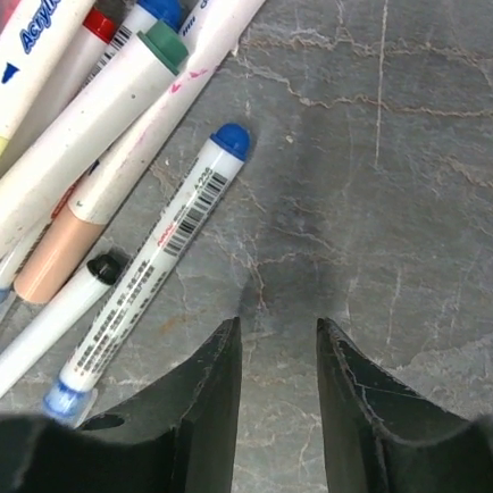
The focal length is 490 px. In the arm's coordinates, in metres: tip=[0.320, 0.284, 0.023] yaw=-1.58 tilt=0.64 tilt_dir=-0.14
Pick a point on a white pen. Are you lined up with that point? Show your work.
White pen: at (90, 283)
Spot straight below the gripper: (275, 317)
Gap right in the picture ≈ -0.054 m
Gap up in the picture ≈ 0.016 m
Picture right, in the arm's axes = (cos(yaw), sin(yaw)) = (cos(-1.58), sin(-1.58)) = (-0.009, -1.000)
Picture up, in the arm's axes = (-sin(yaw), cos(yaw)) = (1.000, -0.009)
Move = gap right × picture right + gap up × picture up = -0.054 × (-0.009, -1.000) + 0.016 × (1.000, -0.009) = (0.016, 0.054) m
Target = tip + move = (0.320, 0.284) + (0.016, 0.054) = (0.336, 0.338) m
Length of the move = √(0.016² + 0.054²) = 0.056 m
Lined up (within 0.02 m)? 0.056 ≥ 0.02, so no
